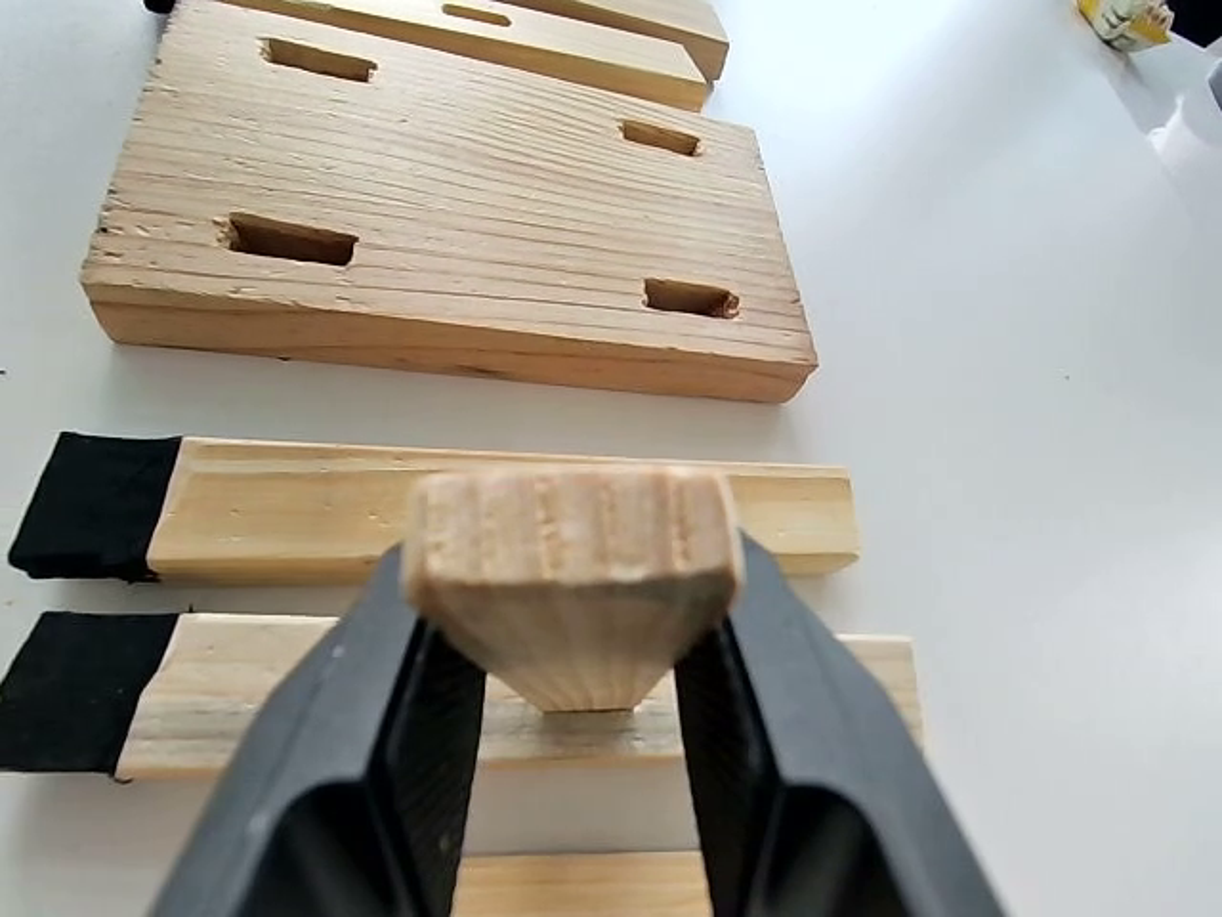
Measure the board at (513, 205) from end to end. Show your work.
Physical size ≈ 22.3 cm
Edges: (117, 168), (779, 231)
Size in pixels = sqrt((779 - 117)^2 + (231 - 168)^2) = 665 px
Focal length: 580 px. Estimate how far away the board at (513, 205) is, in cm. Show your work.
Depth = focal length * physical size / size in pixels = 580 * 22.3 / 665 = 19.4 cm
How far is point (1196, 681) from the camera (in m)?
0.238
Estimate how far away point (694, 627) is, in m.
0.072
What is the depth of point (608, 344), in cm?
19.0
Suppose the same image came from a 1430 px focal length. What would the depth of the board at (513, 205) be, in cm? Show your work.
Depth = focal length * physical size / size in pixels = 1430 * 22.3 / 665 = 48.0 cm
